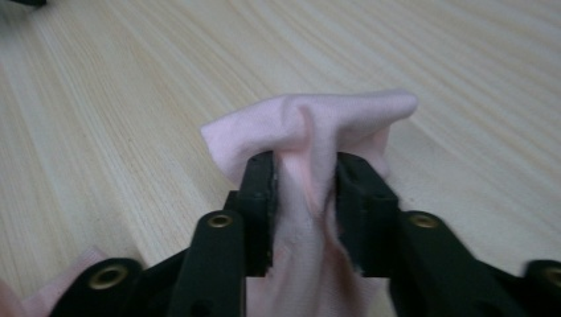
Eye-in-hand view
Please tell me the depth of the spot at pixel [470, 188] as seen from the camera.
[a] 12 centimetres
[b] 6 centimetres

a

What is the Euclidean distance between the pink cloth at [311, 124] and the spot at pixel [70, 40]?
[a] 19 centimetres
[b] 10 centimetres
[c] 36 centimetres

a

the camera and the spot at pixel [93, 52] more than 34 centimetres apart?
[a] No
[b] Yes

a

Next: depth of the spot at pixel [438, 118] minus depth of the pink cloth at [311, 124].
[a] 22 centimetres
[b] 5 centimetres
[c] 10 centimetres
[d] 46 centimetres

b

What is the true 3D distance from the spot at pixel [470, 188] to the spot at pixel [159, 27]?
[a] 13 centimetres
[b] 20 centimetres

b

